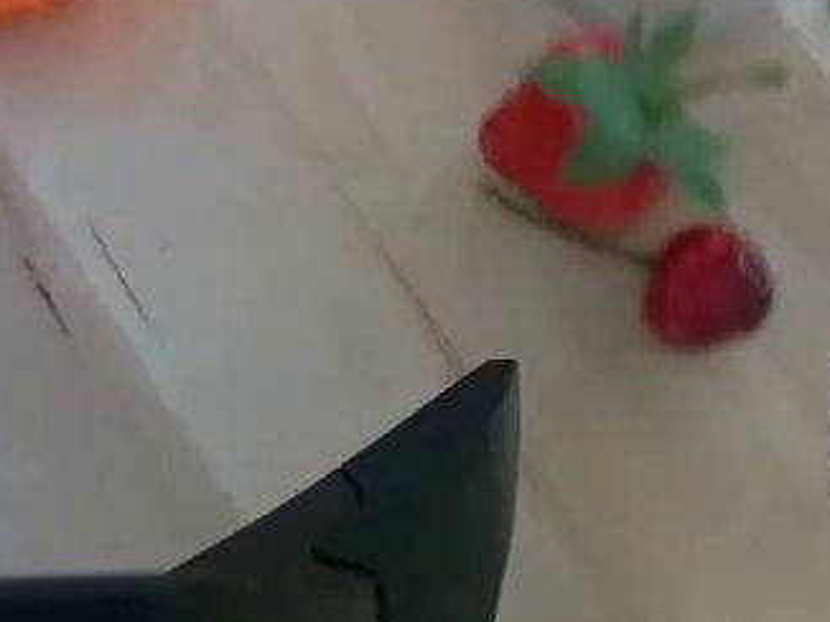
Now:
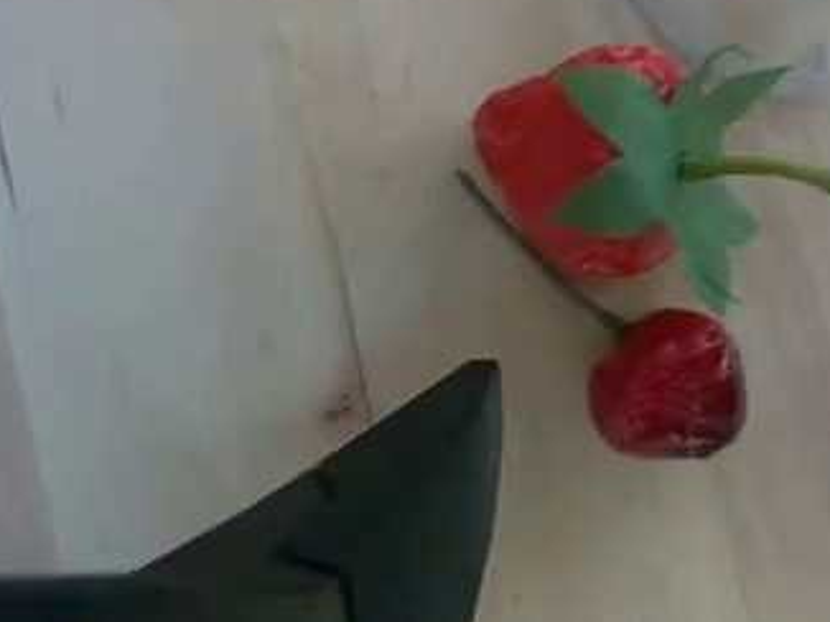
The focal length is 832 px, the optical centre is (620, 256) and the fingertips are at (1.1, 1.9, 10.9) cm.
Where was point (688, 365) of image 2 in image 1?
[711, 268]
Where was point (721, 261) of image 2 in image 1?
[708, 174]
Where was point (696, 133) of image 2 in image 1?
[648, 80]
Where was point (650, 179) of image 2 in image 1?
[624, 127]
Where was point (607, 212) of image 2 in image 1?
[601, 165]
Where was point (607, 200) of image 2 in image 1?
[597, 155]
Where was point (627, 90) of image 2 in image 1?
[583, 66]
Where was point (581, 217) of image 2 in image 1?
[582, 176]
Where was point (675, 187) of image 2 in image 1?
[647, 127]
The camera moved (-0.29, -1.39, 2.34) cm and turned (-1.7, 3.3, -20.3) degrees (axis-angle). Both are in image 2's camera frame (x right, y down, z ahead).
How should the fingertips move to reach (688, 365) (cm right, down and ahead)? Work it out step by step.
In image 1: (711, 268)
Lens distortion: small
Without the rotation = (711, 268) rotated by (1.7, -3.3, 20.3) degrees = (658, 266)
Parallax in y = 266 - 365 = -99 px
Pixels from centre = 266 - 256 = 10 px
Depth = (focal length * move down - pixels from centre * move ahead) / parallax = (832 * (-1.39) - 10 * 2.34) / (-99) = (-1156.48 - 23.4) / (-99) = -1179.88 / (-99) = 11.9 cm
Right of the camera = (x - centre x) * depth / focal length = (688 - 620) * 11.9 / 832 = 1.0 cm
Down from the camera = (y - centre y) * depth / focal length = (365 - 256) * 11.9 / 832 = 1.6 cm
From the fingertips = (right, down, depth) - fingertips = (1.0, 1.6, 11.9) - (1.1, 1.9, 10.9) = (-0.1, -0.3, 1.0) cm
Is that point where the fingertips would close? maybe
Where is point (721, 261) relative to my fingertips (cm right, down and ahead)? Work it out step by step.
In image 1: (708, 174)
Lens distortion: small
Without the rotation = (708, 174) rotated by (1.7, -3.3, 20.3) degrees = (688, 177)
Parallax in y = 177 - 261 = -84 px
Pixels from centre = 177 - 256 = -79 px
Depth = (focal length * move down - pixels from centre * move ahead) / parallax = (832 * (-1.39) - (-79) * 2.34) / (-84) = (-1156.48 - (-184.86)) / (-84) = -971.62 / (-84) = 11.6 cm
Right of the camera = (x - centre x) * depth / focal length = (721 - 620) * 11.6 / 832 = 1.4 cm
Down from the camera = (y - centre y) * depth / focal length = (261 - 256) * 11.6 / 832 = 0.1 cm
From the fingertips = (right, down, depth) - fingertips = (1.4, 0.1, 11.6) - (1.1, 1.9, 10.9) = (0.3, -1.8, 0.7) cm
Is that point where the fingertips would close? maybe
